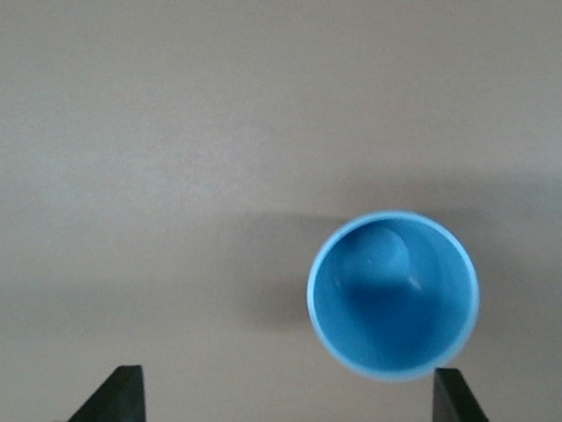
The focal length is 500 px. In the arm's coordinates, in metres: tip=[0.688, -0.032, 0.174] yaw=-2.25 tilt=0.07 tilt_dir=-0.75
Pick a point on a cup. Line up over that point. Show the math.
Cup: pixel (392, 294)
Spot straight below the gripper: (304, 296)
Gap right in the picture ≈ 0.062 m
Gap up in the picture ≈ 0.000 m
Picture right, in the arm's axes = (cos(yaw), sin(yaw)) = (cos(-2.25), sin(-2.25)) = (-0.628, -0.778)
Picture up, in the arm's axes = (-sin(yaw), cos(yaw)) = (0.778, -0.628)
Move = gap right · picture right + gap up · picture up = 0.062 · (-0.628, -0.778) + 0.000 · (0.778, -0.628) = (-0.039, -0.048) m
Goal = tip + move = (0.688, -0.032) + (-0.039, -0.048) = (0.649, -0.080) m
Distance to move = √((-0.039)² + (-0.048)²) = 0.062 m
Lined up already (within 0.02 m)? 0.062 ≥ 0.02, so no
